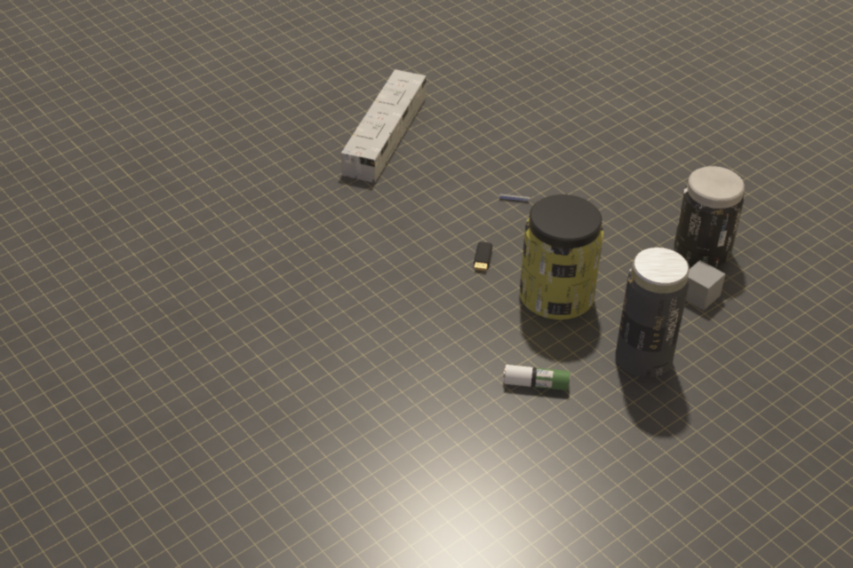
Determine whether the jar at (709, 216) is narrower than 0.09 metres. Yes or no? yes
what length is the jar at (709, 216) ~0.11 metres
Find the depth of the battery. ~1.40 metres
